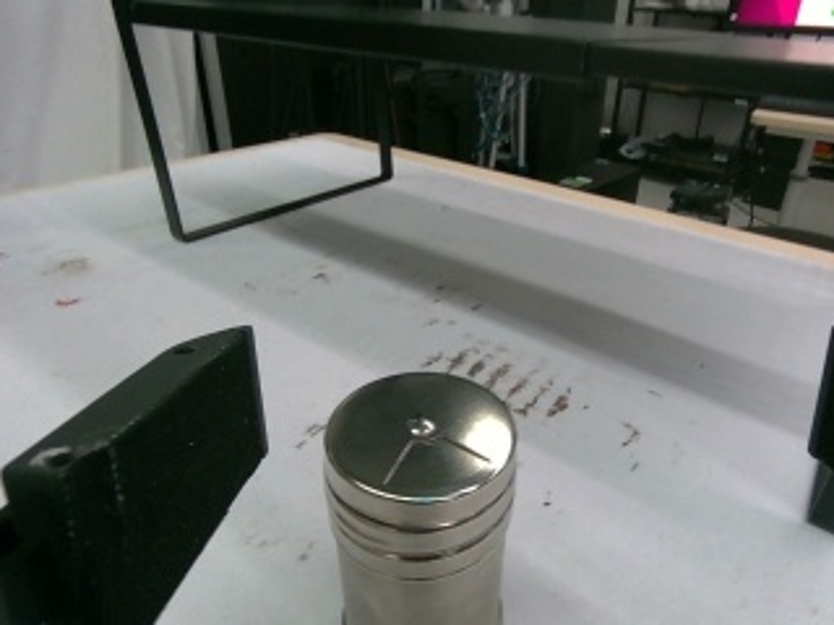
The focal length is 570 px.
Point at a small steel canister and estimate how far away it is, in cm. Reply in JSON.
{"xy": [418, 514], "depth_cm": 10.3}
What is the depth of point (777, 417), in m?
0.252
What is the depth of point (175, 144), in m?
1.681
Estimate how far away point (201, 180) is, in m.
0.509
